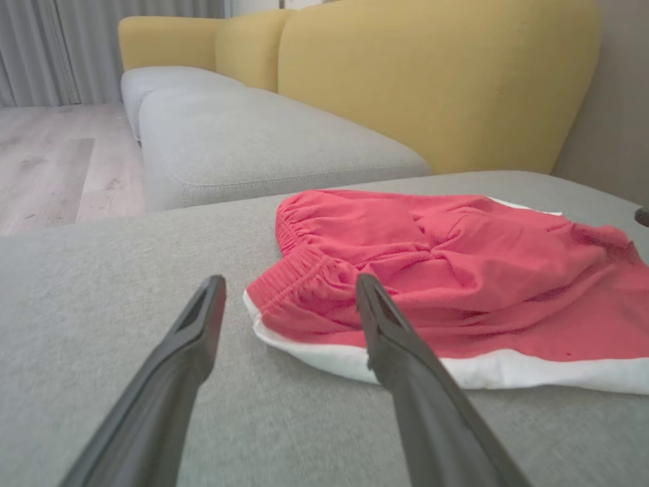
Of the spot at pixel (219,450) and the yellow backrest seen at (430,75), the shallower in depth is the spot at pixel (219,450).
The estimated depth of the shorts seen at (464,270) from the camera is 0.194 metres.
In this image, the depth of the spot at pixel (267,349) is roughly 0.181 metres.
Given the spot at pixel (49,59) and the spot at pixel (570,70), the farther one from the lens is the spot at pixel (49,59).
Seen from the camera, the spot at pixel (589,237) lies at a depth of 0.270 metres.
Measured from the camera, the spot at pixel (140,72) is 1.878 metres away.
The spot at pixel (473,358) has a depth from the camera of 0.181 metres.
